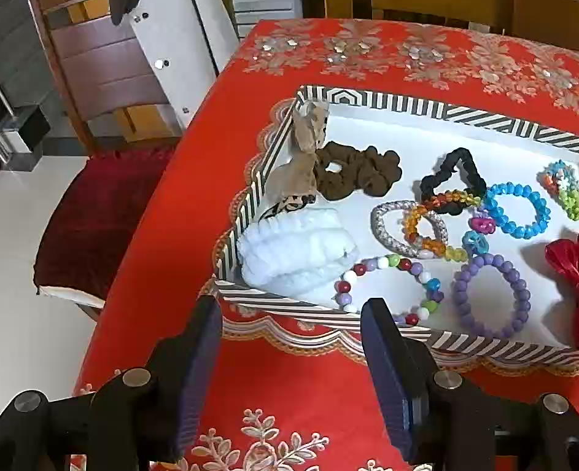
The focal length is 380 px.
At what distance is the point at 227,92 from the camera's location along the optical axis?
1.412 feet

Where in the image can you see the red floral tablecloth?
(295, 431)

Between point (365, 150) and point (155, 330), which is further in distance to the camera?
point (365, 150)

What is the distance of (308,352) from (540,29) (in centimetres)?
95.3

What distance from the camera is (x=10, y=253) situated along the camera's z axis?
129.0 centimetres

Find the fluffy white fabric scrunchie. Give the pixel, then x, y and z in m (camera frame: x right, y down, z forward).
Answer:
[295, 250], at (0.004, 0.010, 0.246)

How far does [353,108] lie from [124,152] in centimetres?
71.3

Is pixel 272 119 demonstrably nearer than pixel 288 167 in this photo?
No

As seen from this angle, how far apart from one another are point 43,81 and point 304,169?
235.9 centimetres

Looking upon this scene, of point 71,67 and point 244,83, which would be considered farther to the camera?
point 71,67

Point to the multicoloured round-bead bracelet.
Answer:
(390, 284)

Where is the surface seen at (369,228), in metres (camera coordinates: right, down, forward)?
(0.064, -0.006, 0.296)

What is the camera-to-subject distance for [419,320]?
9.66 inches

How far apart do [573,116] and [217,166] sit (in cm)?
43.8

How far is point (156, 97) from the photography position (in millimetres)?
819

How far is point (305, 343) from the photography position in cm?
25.1

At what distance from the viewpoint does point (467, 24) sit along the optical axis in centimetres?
82.9

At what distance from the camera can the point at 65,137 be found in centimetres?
170.4

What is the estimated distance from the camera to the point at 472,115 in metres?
0.322

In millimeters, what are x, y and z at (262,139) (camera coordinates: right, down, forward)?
(-27, -96, 373)
